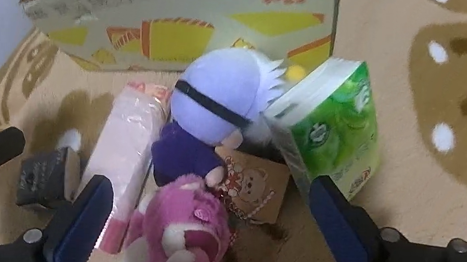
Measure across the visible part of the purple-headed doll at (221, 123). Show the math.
Real size ~ 6.4 cm
Edges: (170, 104), (267, 141)
Size in the image = sqrt((267 - 170)**2 + (141 - 104)**2) = 104 px
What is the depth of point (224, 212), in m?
0.151
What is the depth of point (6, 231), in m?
0.201
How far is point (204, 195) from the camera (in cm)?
14.8
